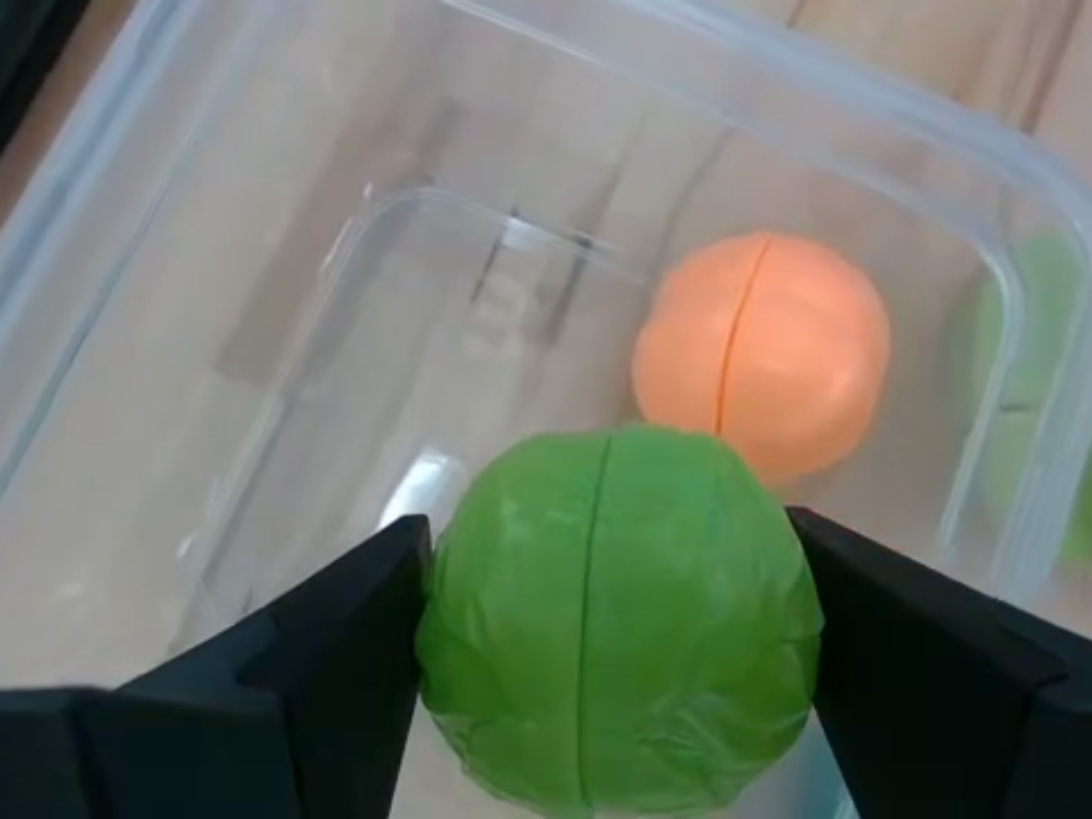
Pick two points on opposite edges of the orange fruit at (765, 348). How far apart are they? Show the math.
Physical size ≈ 4.7 cm
Endpoints: (659, 289), (873, 409)
Size in the image = √((873 − 659)² + (409 − 289)²) = 245 px
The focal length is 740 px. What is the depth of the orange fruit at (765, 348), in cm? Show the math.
Distance from the camera = focal length × physical size / size in the image = 740 × 4.7 / 245 = 14.2 cm
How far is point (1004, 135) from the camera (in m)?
0.121
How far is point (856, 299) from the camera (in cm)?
13.8
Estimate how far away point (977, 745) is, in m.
0.062
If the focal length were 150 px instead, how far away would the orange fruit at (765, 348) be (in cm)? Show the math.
Distance from the camera = focal length × physical size / size in the image = 150 × 4.7 / 245 = 2.9 cm
